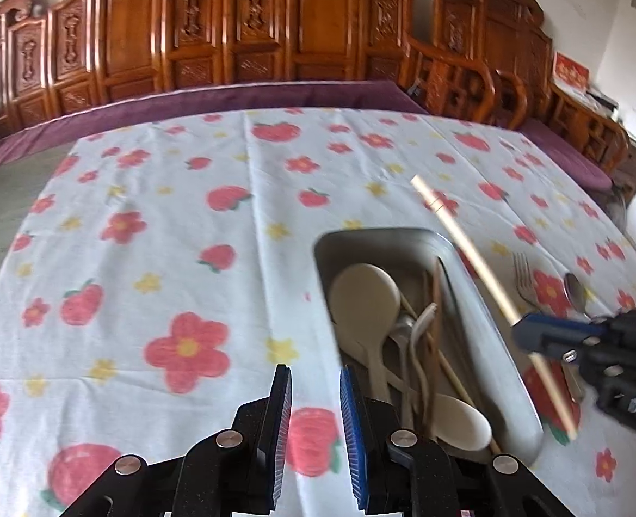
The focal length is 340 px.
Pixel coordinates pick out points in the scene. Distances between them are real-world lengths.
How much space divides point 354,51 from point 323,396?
1.233 metres

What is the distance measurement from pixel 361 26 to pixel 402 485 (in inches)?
52.92

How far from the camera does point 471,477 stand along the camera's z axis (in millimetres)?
64

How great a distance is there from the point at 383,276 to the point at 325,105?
807 mm

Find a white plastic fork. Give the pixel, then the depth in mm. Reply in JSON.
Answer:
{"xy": [415, 356], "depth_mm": 233}

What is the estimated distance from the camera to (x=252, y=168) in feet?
1.385

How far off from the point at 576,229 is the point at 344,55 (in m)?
1.015

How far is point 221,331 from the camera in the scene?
9.95 inches

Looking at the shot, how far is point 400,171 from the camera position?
1.490 ft

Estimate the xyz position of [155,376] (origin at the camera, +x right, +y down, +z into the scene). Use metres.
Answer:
(-0.122, 0.086, 0.218)

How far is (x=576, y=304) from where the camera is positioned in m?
0.305

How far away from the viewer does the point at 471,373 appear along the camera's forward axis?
241 millimetres

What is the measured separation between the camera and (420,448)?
0.070m

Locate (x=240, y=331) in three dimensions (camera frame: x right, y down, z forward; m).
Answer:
(-0.061, 0.057, 0.254)

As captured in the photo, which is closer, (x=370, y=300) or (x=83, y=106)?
(x=370, y=300)

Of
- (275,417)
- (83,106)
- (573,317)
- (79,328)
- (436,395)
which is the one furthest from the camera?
(83,106)

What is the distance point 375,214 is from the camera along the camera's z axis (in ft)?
1.230

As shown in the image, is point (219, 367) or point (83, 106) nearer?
point (219, 367)
